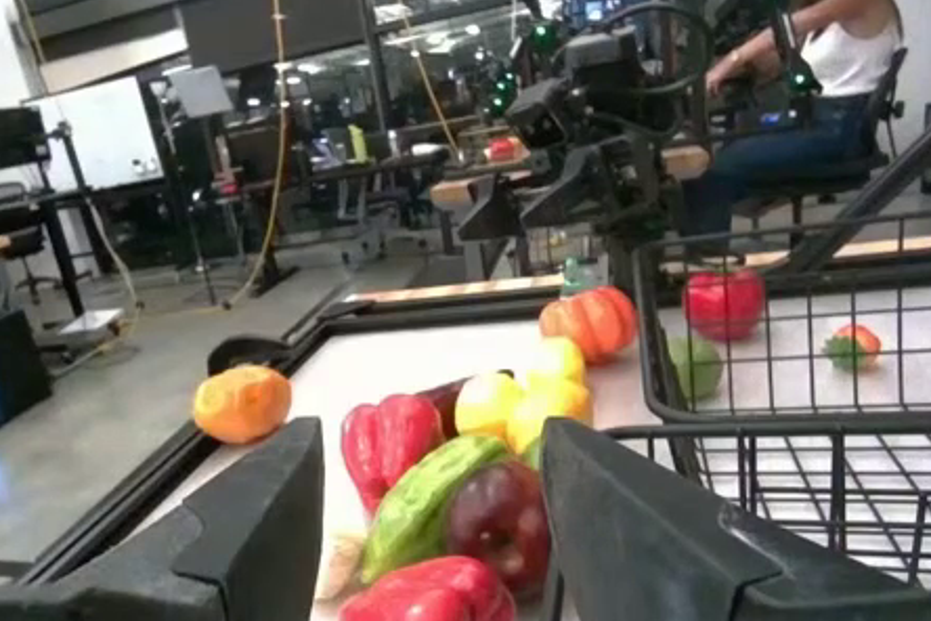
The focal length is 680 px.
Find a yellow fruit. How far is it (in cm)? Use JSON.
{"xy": [491, 393], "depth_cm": 49.4}
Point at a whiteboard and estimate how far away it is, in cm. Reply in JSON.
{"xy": [103, 114], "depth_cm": 485.9}
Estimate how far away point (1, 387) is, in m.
3.332
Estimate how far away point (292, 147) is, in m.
4.723
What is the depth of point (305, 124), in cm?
494.0
